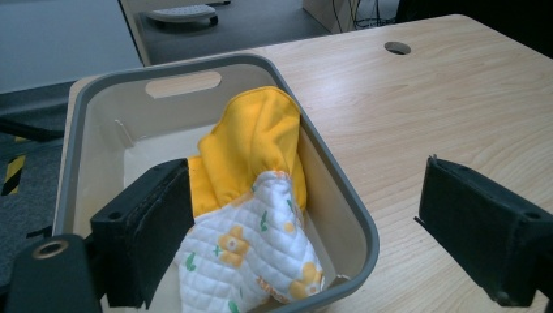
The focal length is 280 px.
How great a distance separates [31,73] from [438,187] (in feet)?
5.271

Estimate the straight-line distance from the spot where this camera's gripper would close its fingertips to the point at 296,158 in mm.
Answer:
143

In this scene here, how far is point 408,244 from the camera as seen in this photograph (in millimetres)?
272

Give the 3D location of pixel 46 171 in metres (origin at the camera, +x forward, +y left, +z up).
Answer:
(1.046, 0.859, -0.055)

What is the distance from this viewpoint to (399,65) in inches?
19.04

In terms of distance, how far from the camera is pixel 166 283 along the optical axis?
236 mm

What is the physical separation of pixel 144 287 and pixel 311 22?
6.682 ft

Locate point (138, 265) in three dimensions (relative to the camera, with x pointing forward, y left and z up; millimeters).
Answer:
(65, 32, -25)

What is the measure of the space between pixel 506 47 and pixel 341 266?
577 mm

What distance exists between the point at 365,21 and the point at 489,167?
153.1 centimetres

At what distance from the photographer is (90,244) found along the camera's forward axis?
0.063 m

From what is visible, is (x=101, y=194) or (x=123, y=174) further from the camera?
(x=123, y=174)

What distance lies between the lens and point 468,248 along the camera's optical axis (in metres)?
0.075

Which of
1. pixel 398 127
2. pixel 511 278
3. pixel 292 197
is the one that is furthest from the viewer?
pixel 398 127

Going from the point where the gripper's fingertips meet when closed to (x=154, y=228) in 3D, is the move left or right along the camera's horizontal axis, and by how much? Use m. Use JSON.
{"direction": "left", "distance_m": 0.041}

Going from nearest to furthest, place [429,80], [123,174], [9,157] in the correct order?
1. [123,174]
2. [429,80]
3. [9,157]

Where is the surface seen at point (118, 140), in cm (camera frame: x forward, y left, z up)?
(31.9, 18.0, 1.9)

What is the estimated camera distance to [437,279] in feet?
0.821

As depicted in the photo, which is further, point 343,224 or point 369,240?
point 343,224

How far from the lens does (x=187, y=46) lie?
1627 millimetres

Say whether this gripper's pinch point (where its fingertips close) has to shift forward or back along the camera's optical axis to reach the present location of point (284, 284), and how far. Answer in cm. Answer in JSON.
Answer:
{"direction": "forward", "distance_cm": 6.4}

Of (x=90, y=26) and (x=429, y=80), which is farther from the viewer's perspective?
(x=90, y=26)

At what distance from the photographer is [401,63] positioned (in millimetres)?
488

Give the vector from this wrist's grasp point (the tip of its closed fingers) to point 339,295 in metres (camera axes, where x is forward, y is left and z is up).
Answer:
(0.045, -0.026, -0.070)

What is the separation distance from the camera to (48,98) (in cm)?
128.2

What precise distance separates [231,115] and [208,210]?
8.3 cm

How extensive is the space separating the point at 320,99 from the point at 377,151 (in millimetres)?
118
